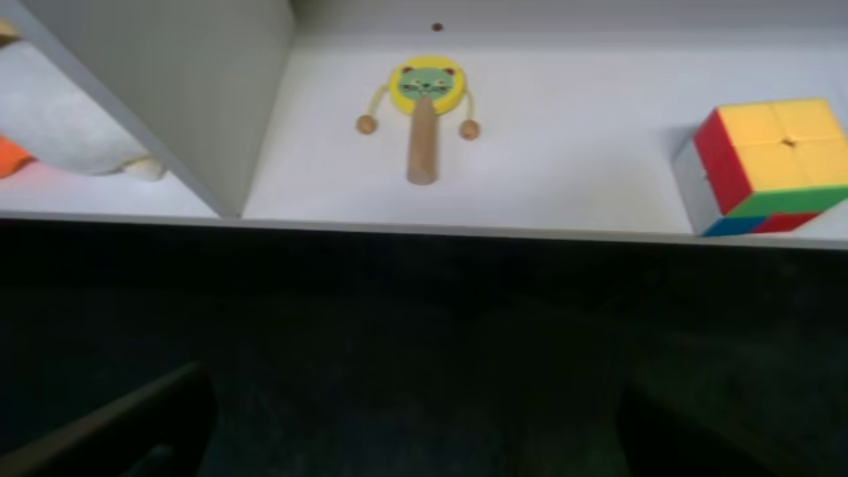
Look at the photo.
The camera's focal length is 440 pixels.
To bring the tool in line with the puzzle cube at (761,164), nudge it right.
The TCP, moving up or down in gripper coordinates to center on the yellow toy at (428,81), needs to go 3.1 cm up.
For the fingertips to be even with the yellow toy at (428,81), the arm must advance 23.3 cm.
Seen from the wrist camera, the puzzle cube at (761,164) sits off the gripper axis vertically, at 1.1 cm up.
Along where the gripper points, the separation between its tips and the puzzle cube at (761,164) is 12.1 cm.
